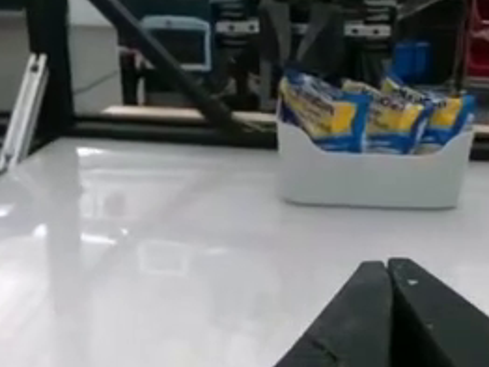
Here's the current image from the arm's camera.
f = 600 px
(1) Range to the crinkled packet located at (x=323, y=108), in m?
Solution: 0.564 metres.
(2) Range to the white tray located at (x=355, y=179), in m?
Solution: 0.583 metres.
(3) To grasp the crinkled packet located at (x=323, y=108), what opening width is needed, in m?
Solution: 0.051 metres.
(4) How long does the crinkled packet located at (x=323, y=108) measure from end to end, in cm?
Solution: 8.4 centimetres.
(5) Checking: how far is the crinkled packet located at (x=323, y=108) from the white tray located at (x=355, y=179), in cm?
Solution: 7.5 centimetres.
